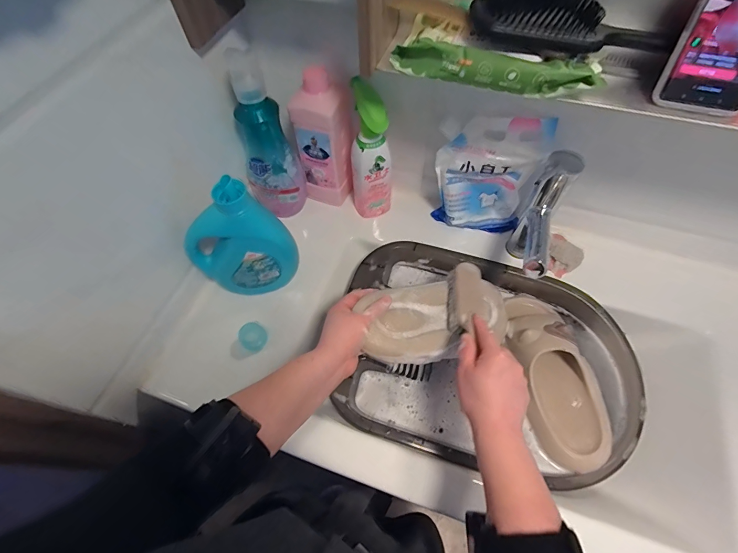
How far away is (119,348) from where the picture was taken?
503 millimetres

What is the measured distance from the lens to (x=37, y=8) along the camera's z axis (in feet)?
0.98

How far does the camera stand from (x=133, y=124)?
1.462ft

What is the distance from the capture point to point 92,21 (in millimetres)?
353

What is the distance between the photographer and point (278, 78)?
66.2cm

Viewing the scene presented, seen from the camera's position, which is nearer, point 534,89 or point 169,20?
point 534,89

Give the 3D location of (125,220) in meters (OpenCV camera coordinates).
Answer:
(-0.319, -0.073, 0.476)

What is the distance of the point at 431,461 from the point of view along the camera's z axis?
491 millimetres

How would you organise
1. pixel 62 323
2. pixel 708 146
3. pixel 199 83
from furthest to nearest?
pixel 708 146
pixel 199 83
pixel 62 323

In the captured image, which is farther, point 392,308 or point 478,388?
point 392,308

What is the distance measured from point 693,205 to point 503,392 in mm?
531

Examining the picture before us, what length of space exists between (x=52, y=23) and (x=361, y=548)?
54.6 cm

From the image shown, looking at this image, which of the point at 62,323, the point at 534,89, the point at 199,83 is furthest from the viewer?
the point at 199,83

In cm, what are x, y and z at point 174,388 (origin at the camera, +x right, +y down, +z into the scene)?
(-31.4, 18.1, 58.7)

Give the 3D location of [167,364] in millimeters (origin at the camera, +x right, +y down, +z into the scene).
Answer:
(-321, 141, 580)

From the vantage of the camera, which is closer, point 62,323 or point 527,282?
point 62,323

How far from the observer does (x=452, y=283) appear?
1.778ft

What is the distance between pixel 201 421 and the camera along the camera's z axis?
35.8cm

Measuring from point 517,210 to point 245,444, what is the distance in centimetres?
56.1

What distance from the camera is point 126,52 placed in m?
0.40

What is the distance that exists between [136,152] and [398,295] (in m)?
0.39

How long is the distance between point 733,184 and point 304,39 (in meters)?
0.74

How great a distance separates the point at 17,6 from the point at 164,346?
43.2 centimetres
